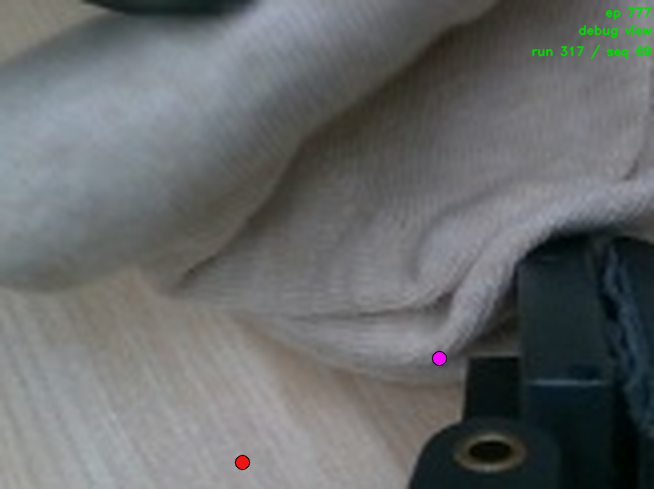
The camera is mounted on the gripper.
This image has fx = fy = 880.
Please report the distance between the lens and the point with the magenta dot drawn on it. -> 3.6 inches.
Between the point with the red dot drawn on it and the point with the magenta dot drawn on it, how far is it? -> 1.5 inches.
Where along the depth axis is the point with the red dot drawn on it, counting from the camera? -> 4.7 inches.
